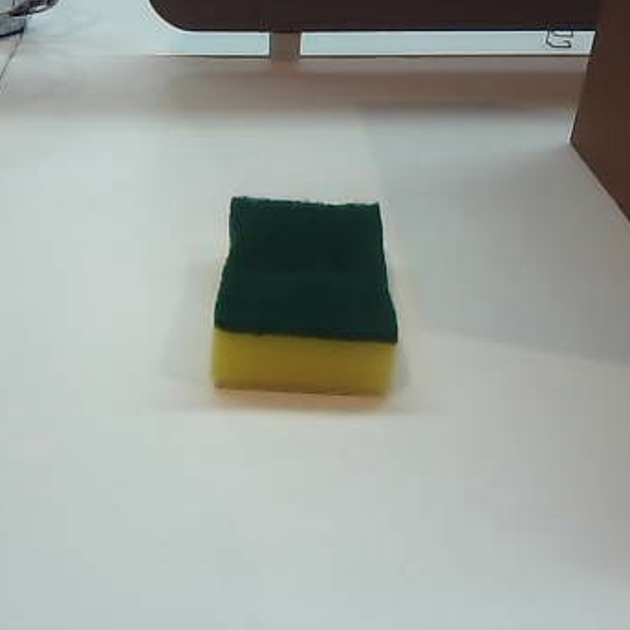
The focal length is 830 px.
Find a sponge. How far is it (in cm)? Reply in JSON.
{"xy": [304, 321], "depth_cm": 31.1}
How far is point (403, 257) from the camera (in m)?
0.40
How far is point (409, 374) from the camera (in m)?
0.33
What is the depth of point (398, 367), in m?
0.34
